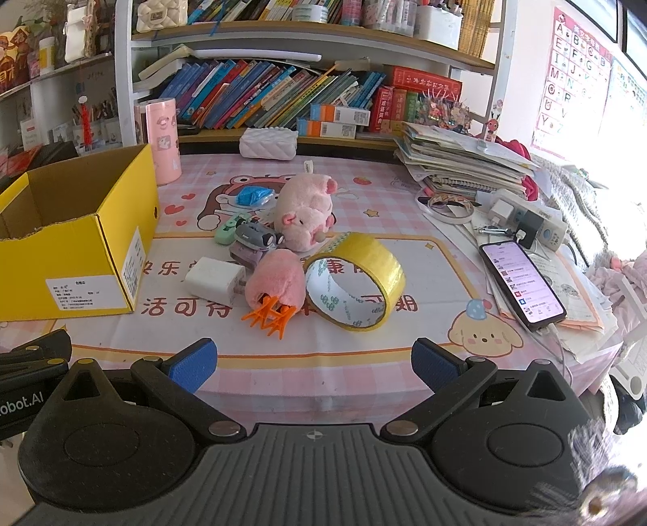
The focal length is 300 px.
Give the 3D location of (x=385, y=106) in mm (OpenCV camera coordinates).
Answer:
(196, -438, 715)

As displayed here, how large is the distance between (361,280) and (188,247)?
0.225 metres

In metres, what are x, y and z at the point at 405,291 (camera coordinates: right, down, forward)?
(0.107, 0.026, 0.340)

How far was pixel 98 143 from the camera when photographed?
0.693 metres

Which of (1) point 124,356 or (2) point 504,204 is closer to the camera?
(1) point 124,356

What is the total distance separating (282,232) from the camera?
14.14 inches

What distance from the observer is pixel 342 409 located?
224mm

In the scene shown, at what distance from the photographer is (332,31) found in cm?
55.2

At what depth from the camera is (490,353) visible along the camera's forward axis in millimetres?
274

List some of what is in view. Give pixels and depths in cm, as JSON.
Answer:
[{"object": "white charger block", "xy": [212, 279], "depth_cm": 29.0}, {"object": "grey-purple stapler", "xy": [253, 239], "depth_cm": 31.4}, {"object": "pink pig plush", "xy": [305, 215], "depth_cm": 35.6}, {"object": "pink cylinder", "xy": [162, 142], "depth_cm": 47.0}, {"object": "lit phone", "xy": [522, 283], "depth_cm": 34.3}, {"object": "white pouch", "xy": [267, 144], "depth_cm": 60.7}]

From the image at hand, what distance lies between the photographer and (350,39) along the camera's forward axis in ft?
2.003

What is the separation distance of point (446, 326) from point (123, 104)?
2.678ft

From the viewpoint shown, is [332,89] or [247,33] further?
[332,89]

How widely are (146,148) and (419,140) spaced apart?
18.80 inches

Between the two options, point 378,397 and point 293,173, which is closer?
point 378,397

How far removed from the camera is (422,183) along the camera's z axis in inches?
23.71

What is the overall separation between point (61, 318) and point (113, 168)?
0.240 meters

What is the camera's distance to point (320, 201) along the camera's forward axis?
0.367 m
